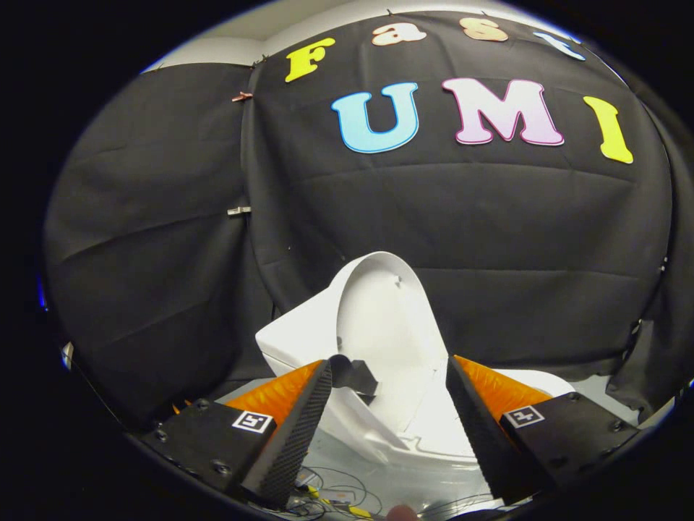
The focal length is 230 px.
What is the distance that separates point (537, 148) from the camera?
45.2 cm

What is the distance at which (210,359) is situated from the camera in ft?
3.092

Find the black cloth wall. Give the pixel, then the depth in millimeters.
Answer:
(498, 239), 630 millimeters

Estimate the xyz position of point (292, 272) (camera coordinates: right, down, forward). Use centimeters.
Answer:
(-27.3, 6.6, 113.6)

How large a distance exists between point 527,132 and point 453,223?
1.500ft

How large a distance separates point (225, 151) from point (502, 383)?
1.227m

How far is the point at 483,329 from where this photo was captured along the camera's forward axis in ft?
2.457

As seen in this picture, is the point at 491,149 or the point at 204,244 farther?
the point at 204,244

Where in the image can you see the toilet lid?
(382, 318)

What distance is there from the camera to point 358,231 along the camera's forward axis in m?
0.876

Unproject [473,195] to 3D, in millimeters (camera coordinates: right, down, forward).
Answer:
(389, -242, 626)

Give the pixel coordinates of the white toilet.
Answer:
(296,340)

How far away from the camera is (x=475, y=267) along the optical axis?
700 mm

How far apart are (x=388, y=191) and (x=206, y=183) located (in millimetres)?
804

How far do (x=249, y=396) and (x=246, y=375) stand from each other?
4.104 ft

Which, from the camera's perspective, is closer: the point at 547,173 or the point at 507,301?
the point at 547,173

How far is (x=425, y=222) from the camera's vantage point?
2.420 feet

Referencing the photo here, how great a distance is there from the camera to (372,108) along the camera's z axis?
2.197ft

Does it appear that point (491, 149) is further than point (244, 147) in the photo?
No

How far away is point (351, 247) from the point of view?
91.3cm
